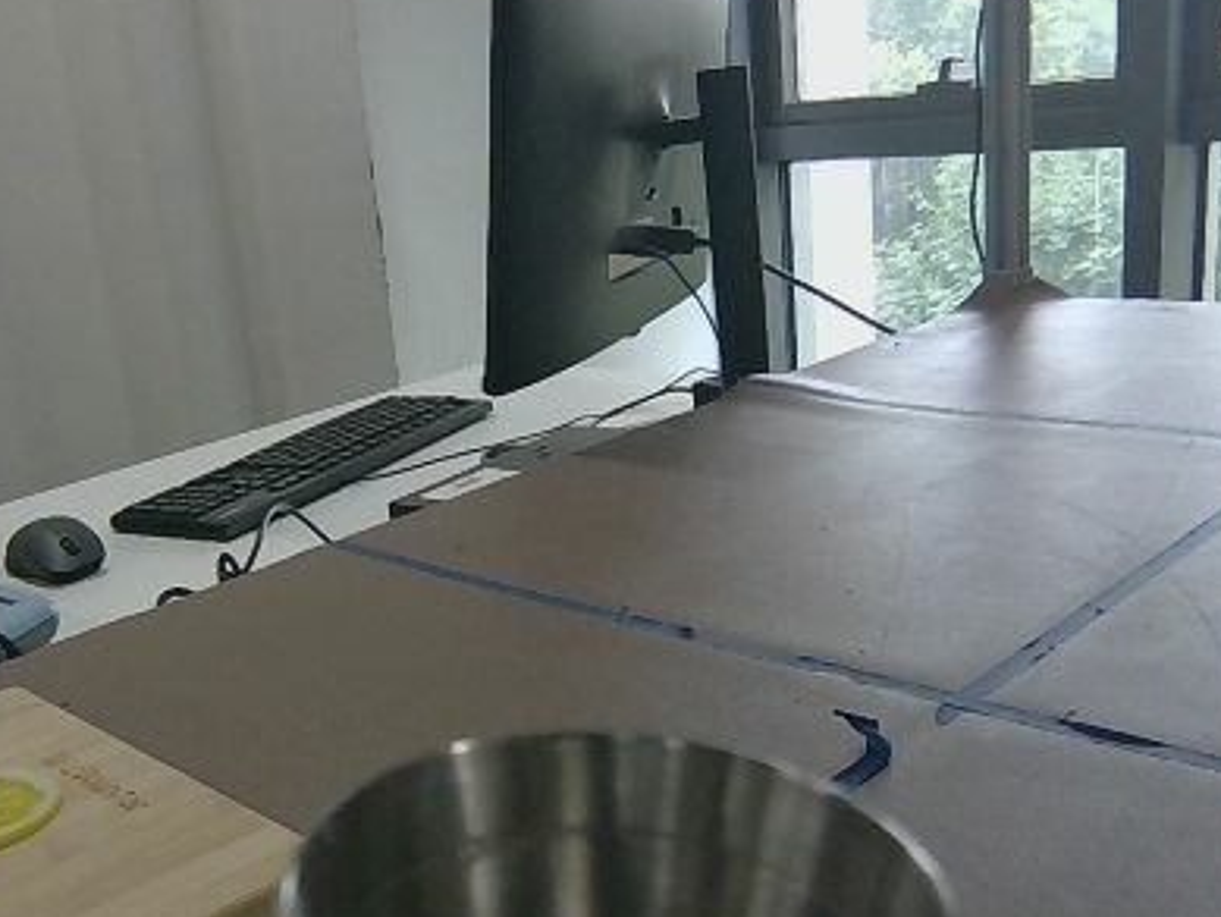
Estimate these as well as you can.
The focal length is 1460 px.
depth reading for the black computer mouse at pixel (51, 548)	118.4 cm
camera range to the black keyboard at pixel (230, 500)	129.1 cm
